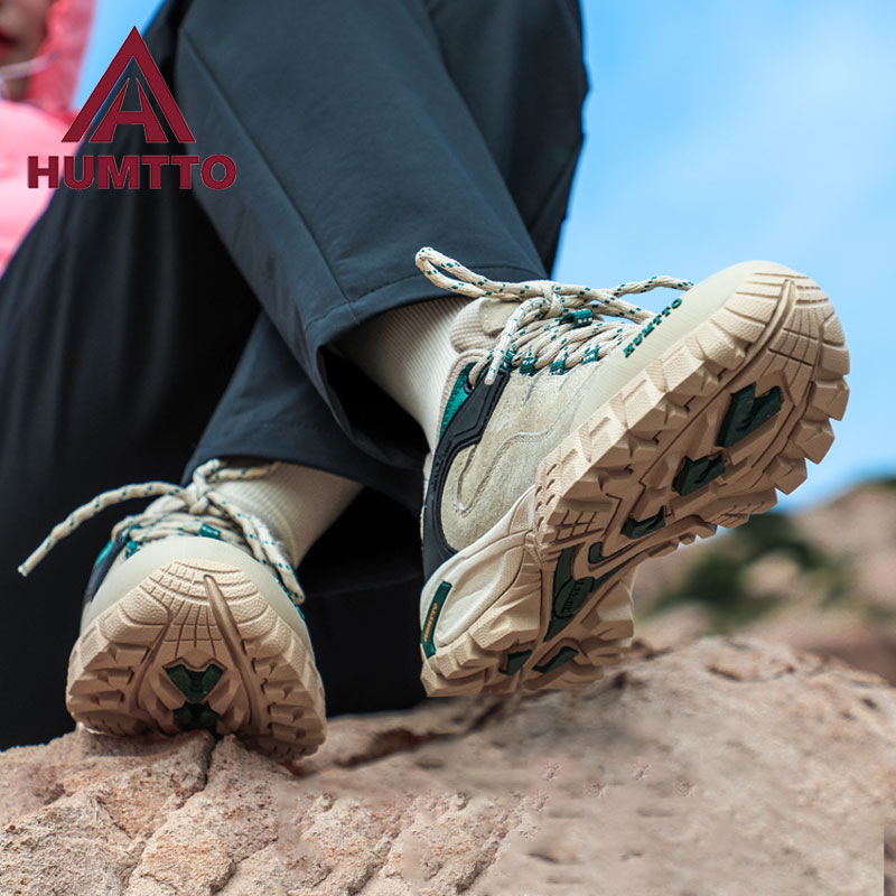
### For this image, determine the depth of the green tread lug near [574, 588].
1) 67 centimetres
2) 32 centimetres
1

### I'm trying to figure out if the shoelace near [185, 519] or the beige hiking shoe near [605, 454] is closer to the camera. Which?
1) the shoelace
2) the beige hiking shoe
2

### How far apart, point to point, are the cream sock near [409, 356] and the surface at [225, 643]?
1) 4 centimetres
2) 8 centimetres
3) 36 centimetres
4) 17 centimetres
4

### Could you work out the distance between the surface at [261, 30] and the beige hiking shoe near [605, 454]?
1) 17 centimetres
2) 34 centimetres
2

### Of the surface at [261, 30] and the surface at [225, 643], is the latter farther from the camera?
1) Yes
2) No
2

### How far into the scene is the cream sock near [409, 356], counting from the camera?
1) 76 centimetres
2) 47 centimetres
3) 29 centimetres
1

### What distance separates the surface at [511, 397] from the green tread lug near [574, 588]?
1) 5 centimetres
2) 9 centimetres
3) 2 centimetres
2

